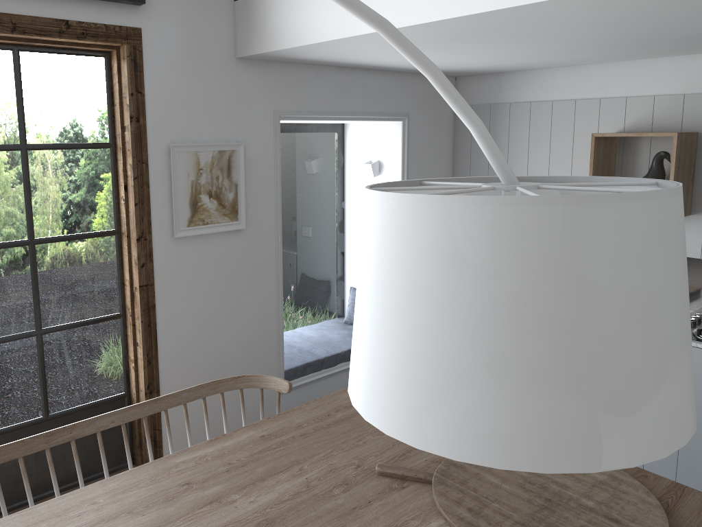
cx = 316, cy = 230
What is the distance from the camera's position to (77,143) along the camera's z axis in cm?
287

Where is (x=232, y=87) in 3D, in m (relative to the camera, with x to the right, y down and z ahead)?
(-0.45, -0.76, 3.22)

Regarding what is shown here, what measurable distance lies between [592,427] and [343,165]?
4035mm

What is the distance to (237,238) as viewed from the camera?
3.35m

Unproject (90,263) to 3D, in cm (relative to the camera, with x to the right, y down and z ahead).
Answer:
(-111, 16, 298)

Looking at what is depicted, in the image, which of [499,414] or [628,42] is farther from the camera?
[628,42]

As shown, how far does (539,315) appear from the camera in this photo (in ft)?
2.06

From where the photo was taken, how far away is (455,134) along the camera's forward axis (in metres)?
4.48

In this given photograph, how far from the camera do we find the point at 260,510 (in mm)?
1633

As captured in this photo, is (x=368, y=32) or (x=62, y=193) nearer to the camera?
(x=368, y=32)

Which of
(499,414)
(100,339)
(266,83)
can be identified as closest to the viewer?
(499,414)

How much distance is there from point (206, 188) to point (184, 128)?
33 cm

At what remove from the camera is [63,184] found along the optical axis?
2.85 meters

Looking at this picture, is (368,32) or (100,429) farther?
(368,32)

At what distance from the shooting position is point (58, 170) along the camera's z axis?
2832 millimetres

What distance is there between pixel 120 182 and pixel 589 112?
9.12ft

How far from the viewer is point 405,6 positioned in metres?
2.31

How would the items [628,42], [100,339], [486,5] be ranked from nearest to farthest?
[486,5] < [628,42] < [100,339]

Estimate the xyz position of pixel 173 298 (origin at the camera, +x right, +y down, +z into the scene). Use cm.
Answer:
(-74, 35, 314)

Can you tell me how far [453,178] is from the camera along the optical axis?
100 cm

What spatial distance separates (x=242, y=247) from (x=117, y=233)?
68 cm

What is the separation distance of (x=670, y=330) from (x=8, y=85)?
9.01 feet

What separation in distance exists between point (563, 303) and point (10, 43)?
2715 mm
